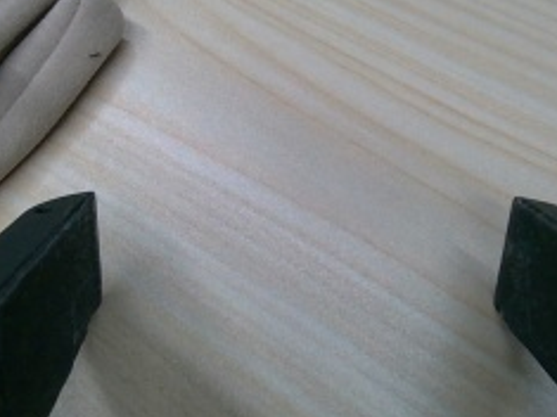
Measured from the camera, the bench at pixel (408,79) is 5.2in away.
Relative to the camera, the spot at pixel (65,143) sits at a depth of 4.6in.
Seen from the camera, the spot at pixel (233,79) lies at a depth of 5.0in.
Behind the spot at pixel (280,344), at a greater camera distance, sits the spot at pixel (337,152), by 0.8in.
